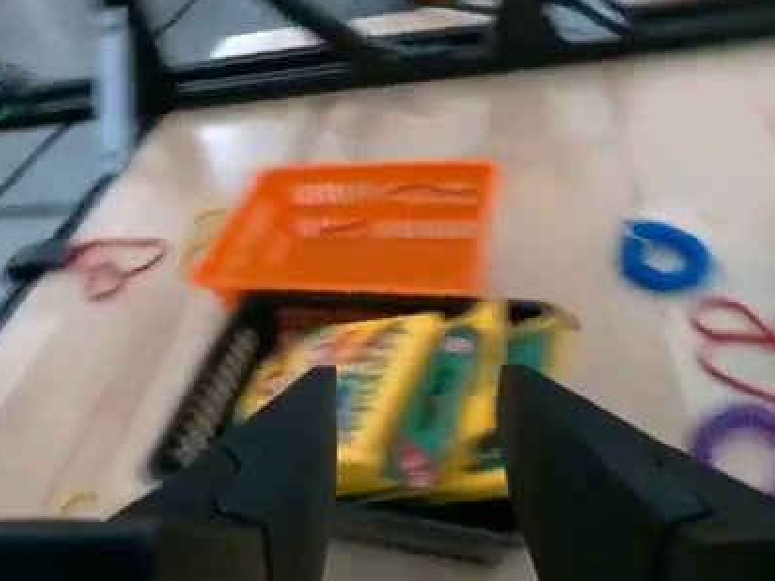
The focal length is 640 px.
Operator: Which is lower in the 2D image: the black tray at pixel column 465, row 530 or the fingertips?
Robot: In the 2D image, the black tray at pixel column 465, row 530 appears lower than the fingertips.
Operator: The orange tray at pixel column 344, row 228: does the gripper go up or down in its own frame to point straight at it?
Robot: It's down in the gripper's frame.
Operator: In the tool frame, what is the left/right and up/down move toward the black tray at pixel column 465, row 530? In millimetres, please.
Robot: The gripper should go 26 millimetres to the right and 95 millimetres down.
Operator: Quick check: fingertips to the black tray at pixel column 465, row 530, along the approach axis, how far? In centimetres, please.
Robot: That'd be 7.1 centimetres.
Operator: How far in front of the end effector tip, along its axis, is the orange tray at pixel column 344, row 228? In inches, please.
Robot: Still 12.1 inches.
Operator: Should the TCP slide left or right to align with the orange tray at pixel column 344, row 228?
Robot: Looks like left.
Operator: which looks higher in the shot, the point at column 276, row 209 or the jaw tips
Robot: The point at column 276, row 209 is higher in the shot.
